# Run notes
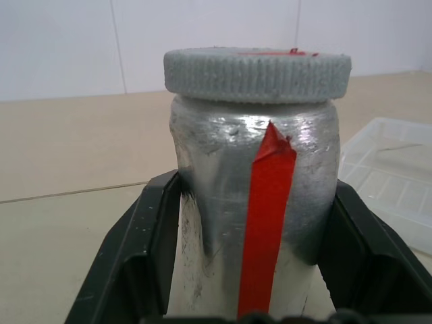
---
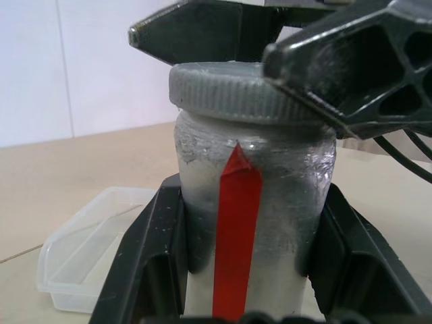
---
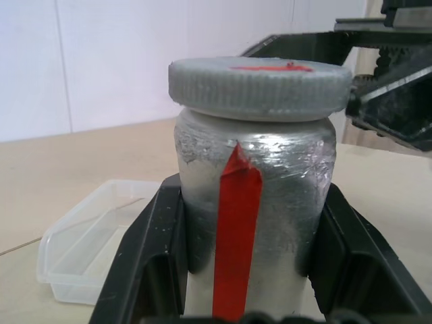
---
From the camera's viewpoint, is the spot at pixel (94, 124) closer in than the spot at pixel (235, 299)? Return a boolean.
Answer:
False
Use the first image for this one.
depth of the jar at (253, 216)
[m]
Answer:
0.065m
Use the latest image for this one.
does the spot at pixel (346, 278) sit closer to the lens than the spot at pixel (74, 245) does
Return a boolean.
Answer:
True
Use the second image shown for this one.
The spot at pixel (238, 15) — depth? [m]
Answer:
0.099m
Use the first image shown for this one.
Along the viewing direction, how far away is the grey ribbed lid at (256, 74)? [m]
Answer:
0.057m
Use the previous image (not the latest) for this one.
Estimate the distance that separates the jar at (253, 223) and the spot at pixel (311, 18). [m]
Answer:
0.081m
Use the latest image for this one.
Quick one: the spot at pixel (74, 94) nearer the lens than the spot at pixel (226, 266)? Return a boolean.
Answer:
False
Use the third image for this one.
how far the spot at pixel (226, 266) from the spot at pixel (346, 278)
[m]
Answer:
0.028m
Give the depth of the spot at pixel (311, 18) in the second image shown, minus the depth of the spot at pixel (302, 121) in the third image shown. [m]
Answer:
0.037m
